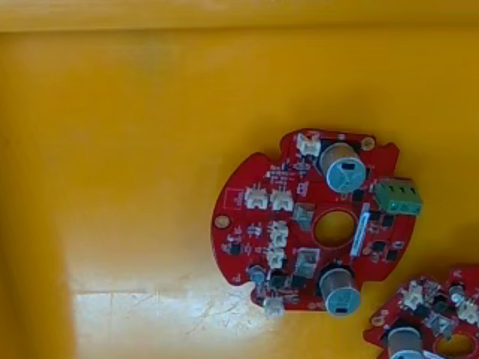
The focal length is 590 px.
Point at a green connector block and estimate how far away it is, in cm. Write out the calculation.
Location: (393, 197)
Edges: (376, 197), (420, 197)
Size in pixels = 420 - 376 = 44 px
Real size: about 1.8 cm
Distance = focal length * real size / size in pixels = 590 * 1.8 / 44 = 24.1 cm
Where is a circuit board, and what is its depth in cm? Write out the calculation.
Location: (266, 222)
Edges: (212, 221), (414, 221)
Size in pixels = 414 - 212 = 202 px
Real size: about 9.0 cm
Distance = focal length * real size / size in pixels = 590 * 9.0 / 202 = 26.3 cm
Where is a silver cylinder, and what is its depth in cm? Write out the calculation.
Location: (337, 289)
Edges: (332, 268), (347, 314)
Size in pixels = sqrt((347 - 332)^2 + (314 - 268)^2) = 48 px
Real size: about 2.1 cm
Distance = focal length * real size / size in pixels = 590 * 2.1 / 48 = 25.8 cm
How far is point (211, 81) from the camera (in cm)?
24.1
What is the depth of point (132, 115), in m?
0.246
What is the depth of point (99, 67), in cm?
23.7
